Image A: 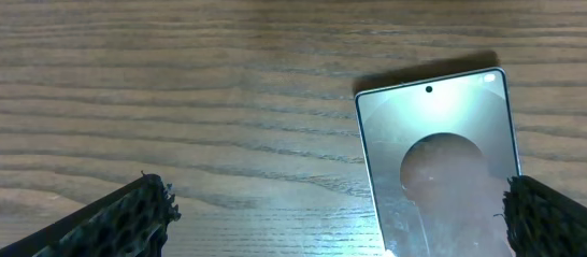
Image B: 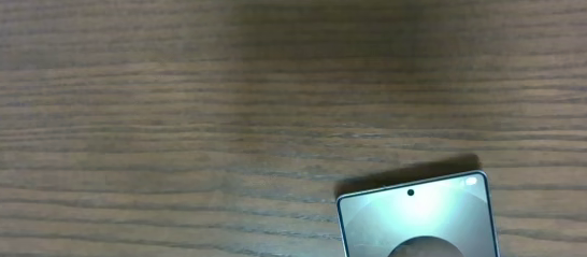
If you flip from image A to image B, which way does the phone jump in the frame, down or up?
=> down
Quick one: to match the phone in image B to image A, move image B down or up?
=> up
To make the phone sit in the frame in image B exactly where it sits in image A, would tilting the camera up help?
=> no
